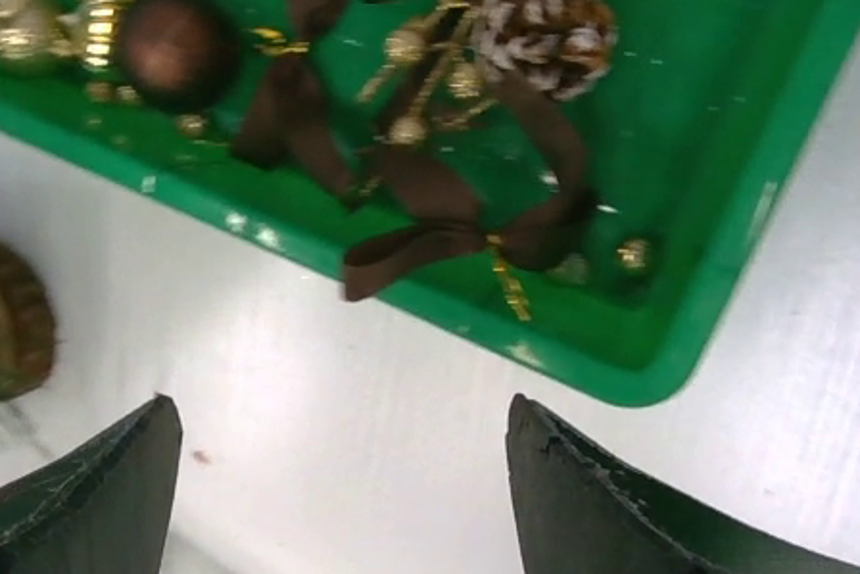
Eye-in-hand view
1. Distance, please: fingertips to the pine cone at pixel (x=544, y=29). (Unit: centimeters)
14.5
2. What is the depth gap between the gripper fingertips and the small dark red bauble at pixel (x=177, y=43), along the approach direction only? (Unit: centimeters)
17.3
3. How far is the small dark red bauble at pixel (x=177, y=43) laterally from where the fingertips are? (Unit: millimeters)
64 left
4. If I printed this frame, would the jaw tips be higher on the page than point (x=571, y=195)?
no
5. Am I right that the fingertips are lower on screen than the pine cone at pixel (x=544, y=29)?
yes
